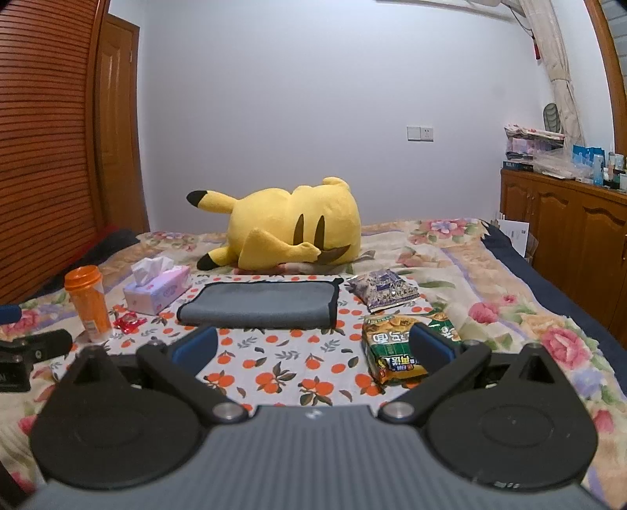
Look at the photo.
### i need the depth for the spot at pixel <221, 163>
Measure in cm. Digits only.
182.7

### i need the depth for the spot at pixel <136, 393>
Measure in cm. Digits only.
5.5

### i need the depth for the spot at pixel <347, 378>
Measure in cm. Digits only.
36.4

